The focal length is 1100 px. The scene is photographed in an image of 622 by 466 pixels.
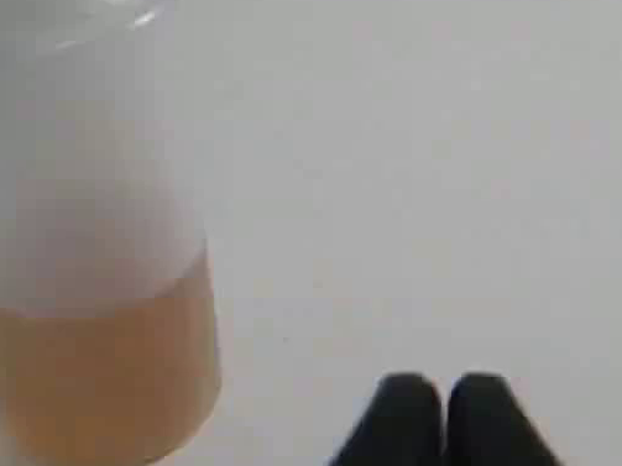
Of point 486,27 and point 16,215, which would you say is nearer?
point 16,215

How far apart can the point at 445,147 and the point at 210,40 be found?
16.9 cm

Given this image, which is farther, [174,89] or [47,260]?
[174,89]

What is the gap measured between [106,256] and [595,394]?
173mm

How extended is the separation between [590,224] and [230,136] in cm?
17.5

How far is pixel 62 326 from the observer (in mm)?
322

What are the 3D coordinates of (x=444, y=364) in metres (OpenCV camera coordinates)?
(0.048, 0.047, 0.393)

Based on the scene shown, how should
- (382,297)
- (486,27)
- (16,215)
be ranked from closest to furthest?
1. (16,215)
2. (382,297)
3. (486,27)

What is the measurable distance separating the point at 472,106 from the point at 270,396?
0.229 metres

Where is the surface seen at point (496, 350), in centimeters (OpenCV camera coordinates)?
(6.7, 4.3, 39.7)

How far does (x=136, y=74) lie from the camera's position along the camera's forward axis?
29.6 cm

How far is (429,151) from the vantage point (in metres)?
0.517

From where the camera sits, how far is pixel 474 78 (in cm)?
57.9

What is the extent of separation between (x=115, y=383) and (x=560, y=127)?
0.284 meters

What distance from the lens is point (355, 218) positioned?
47.1 cm

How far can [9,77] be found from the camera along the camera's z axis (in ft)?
0.921

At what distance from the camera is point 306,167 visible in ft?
1.659

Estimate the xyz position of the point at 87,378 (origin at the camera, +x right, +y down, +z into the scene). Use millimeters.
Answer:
(-65, 43, 334)

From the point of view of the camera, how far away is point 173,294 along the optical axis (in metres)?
0.334

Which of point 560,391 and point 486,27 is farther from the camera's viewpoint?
point 486,27

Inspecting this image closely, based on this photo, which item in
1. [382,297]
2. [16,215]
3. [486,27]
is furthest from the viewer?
[486,27]

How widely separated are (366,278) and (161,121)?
147 mm

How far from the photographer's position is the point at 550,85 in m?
0.569
